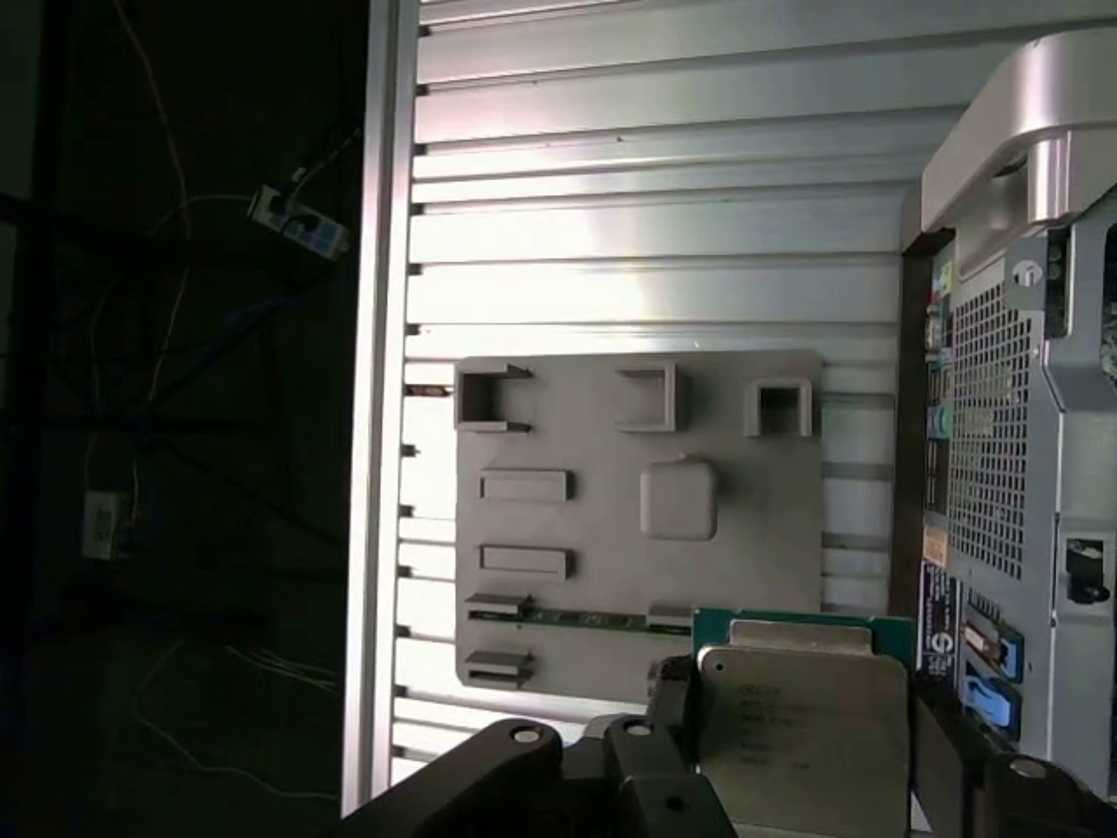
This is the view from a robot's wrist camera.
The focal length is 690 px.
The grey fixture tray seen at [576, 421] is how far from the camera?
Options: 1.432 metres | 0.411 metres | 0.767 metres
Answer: 0.411 metres
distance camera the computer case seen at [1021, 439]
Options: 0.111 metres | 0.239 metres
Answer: 0.239 metres
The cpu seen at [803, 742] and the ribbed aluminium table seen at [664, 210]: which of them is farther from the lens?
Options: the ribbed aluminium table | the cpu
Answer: the ribbed aluminium table
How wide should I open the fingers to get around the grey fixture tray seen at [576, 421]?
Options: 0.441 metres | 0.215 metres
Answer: 0.215 metres
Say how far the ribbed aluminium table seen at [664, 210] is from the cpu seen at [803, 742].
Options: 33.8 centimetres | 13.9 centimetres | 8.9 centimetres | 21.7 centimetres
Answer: 33.8 centimetres
